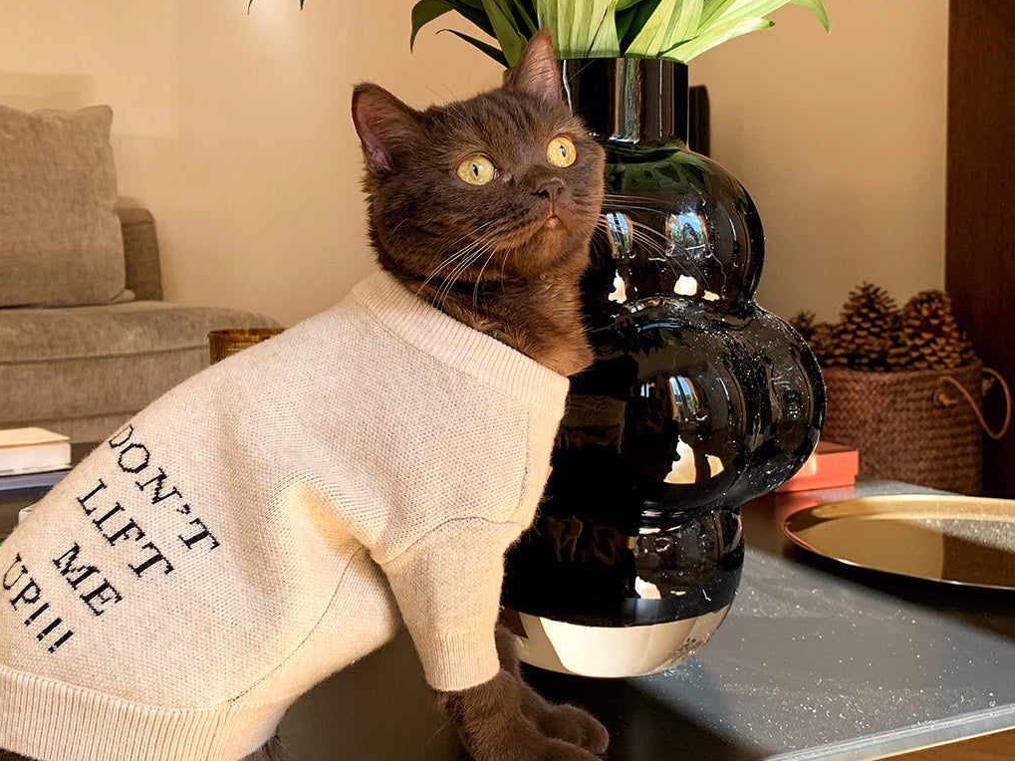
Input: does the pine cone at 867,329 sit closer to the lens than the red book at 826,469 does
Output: No
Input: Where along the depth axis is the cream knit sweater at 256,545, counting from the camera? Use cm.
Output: 89.6 centimetres
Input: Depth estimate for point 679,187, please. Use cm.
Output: 106.0 centimetres
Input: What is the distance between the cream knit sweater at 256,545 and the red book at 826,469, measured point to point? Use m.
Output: 0.792 metres
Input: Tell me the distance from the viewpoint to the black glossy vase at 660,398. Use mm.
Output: 1030 millimetres
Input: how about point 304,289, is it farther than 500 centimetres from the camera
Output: No
